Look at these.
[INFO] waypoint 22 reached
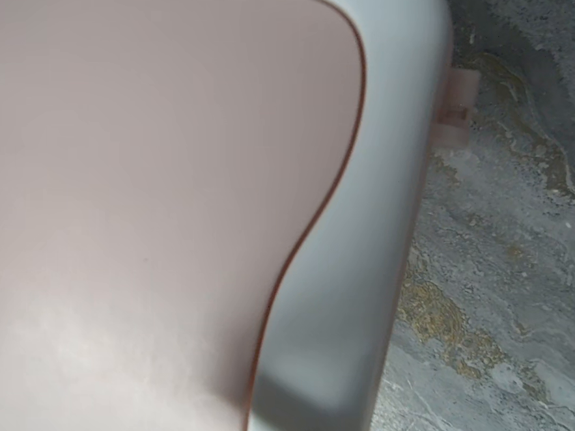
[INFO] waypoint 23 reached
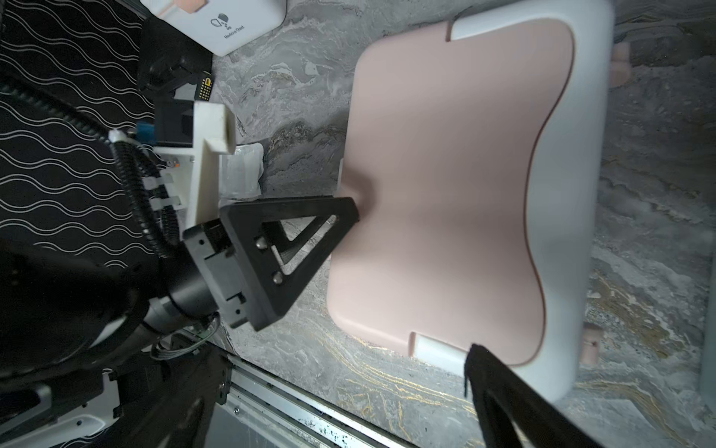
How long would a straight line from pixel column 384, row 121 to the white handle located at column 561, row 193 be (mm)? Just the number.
126
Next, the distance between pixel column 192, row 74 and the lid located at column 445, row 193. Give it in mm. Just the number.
635
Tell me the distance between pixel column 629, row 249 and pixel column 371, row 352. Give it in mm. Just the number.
281
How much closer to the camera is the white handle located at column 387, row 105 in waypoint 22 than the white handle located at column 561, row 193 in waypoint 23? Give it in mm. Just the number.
41
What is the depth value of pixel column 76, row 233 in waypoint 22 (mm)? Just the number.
116
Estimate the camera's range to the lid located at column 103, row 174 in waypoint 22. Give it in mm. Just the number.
113
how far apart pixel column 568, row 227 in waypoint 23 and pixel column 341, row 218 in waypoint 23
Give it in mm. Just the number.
137
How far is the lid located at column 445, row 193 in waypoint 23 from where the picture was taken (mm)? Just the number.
178
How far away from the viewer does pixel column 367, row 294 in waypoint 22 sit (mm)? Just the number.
112
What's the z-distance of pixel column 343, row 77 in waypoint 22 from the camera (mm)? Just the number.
104
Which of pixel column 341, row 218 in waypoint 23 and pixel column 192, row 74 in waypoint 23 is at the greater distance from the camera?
pixel column 192, row 74 in waypoint 23
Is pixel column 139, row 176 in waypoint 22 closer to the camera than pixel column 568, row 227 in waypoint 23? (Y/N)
Y
